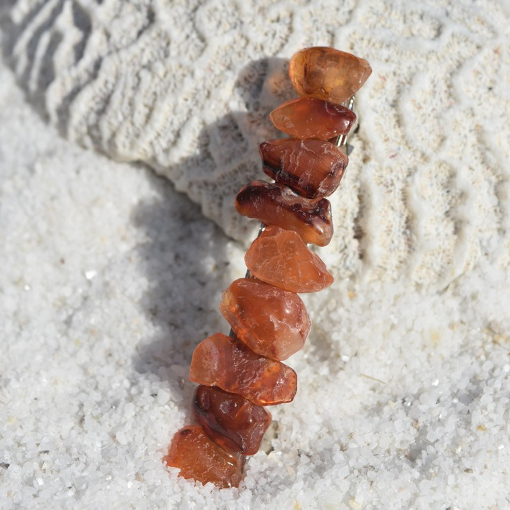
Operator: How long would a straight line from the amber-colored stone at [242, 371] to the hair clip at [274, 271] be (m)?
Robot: 0.014 metres.
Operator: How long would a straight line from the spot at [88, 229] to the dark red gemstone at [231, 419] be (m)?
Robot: 0.050 metres.
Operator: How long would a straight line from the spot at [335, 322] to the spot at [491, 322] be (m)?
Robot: 0.024 metres.
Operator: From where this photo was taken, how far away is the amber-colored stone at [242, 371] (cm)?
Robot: 11.6 centimetres.
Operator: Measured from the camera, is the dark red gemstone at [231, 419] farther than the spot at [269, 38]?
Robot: Nope.
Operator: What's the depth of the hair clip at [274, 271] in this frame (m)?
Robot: 0.116 metres.
